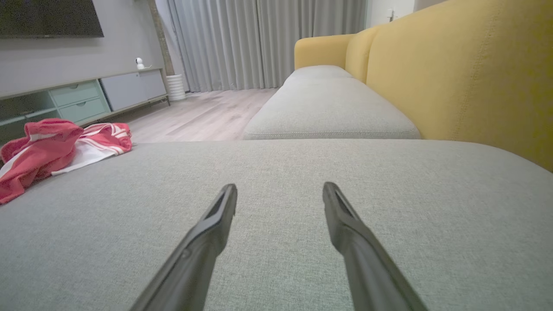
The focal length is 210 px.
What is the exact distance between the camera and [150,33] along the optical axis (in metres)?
2.942

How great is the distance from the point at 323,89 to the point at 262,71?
2921mm

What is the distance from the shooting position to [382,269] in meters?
0.062

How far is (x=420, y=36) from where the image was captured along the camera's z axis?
0.675 meters

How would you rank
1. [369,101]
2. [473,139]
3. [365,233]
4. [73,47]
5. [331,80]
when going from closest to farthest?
[365,233] < [473,139] < [369,101] < [331,80] < [73,47]

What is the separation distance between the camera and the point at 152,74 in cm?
258.2

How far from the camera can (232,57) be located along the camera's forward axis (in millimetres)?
3560

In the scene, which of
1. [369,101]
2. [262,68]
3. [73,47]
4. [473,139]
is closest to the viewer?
[473,139]

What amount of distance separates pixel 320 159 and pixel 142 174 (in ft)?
1.000

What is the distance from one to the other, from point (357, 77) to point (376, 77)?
0.491 m

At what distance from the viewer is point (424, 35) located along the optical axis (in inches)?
25.54

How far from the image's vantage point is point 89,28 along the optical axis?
2.035m

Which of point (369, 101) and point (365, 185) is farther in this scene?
point (369, 101)

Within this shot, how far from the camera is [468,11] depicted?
46.7 centimetres

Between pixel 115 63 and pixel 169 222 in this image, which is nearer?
pixel 169 222

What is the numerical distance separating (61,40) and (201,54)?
2.048m

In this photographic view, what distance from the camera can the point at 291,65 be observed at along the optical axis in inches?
137.33

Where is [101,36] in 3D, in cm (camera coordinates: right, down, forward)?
(-187.7, -145.5, 218.2)

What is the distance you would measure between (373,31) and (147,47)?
2.958 meters

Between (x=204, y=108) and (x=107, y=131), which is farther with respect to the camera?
(x=204, y=108)

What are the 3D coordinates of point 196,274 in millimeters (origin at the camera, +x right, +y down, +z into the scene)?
(-25, 32, 65)

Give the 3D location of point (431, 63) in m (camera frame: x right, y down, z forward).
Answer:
(0.445, -0.314, 0.594)

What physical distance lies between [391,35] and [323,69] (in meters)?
1.108
